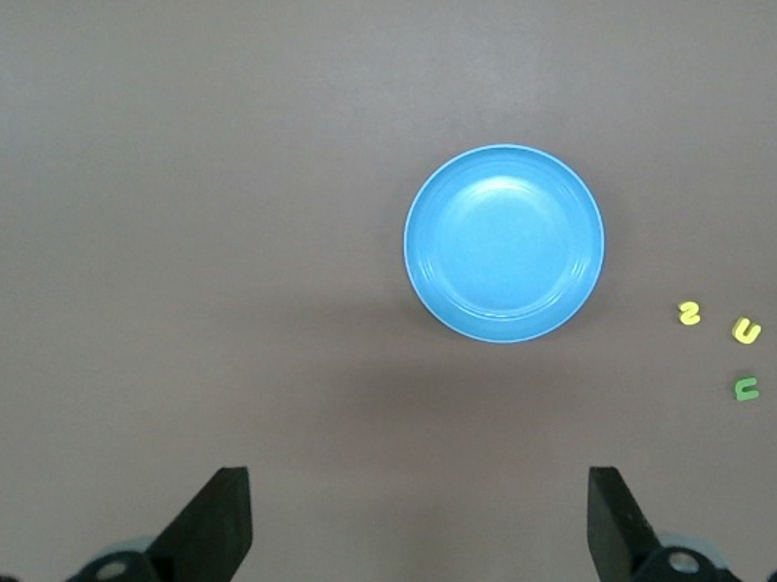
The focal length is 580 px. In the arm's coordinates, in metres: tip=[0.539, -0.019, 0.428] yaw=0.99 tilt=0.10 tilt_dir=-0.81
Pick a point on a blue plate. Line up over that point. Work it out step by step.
Blue plate: pixel (503, 237)
Where the gripper would land: (456, 247)
Gap right in the image ≈ 0.047 m
Gap up in the image ≈ 0.010 m
Image right, in the arm's axes = (cos(yaw), sin(yaw)) = (cos(0.99), sin(0.99)) = (0.549, 0.836)
Image up, in the arm's axes = (-sin(yaw), cos(yaw)) = (-0.836, 0.549)
Move = gap right * image right + gap up * image up = 0.047 * (0.549, 0.836) + 0.010 * (-0.836, 0.549) = (0.017, 0.045) m
New position = tip + move = (0.539, -0.019) + (0.017, 0.045) = (0.556, 0.026) m
Distance to move = sqrt(0.017^2 + 0.045^2) = 0.048 m
Already lined up (within 0.02 m)? 0.048 >= 0.02, so no
